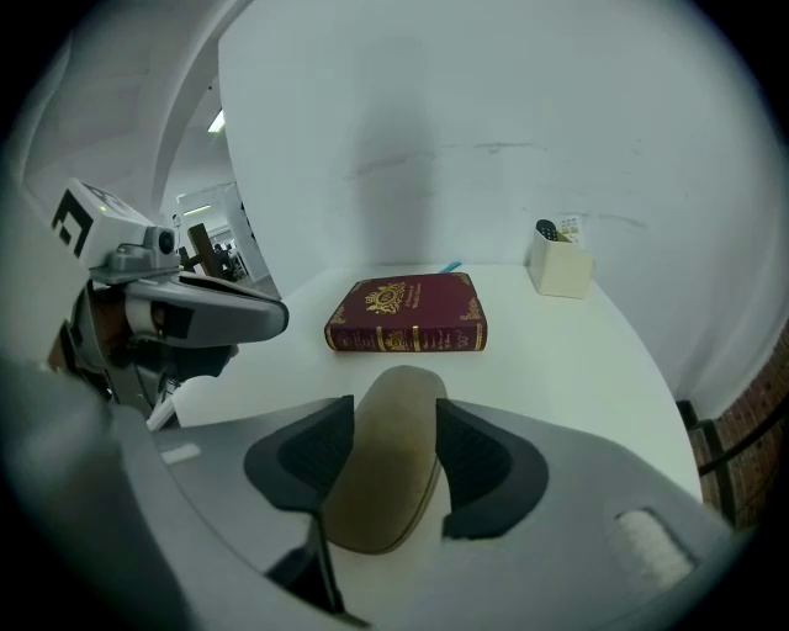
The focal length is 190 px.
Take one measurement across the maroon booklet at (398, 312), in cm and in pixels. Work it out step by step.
True size ≈ 21.6 cm
Endpoints: (333, 314), (482, 311)
Apparent size = √((482 - 333)² + (314 - 311)²) = 149 px
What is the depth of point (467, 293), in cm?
26.5
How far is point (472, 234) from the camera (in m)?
0.422
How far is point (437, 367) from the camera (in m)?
0.225
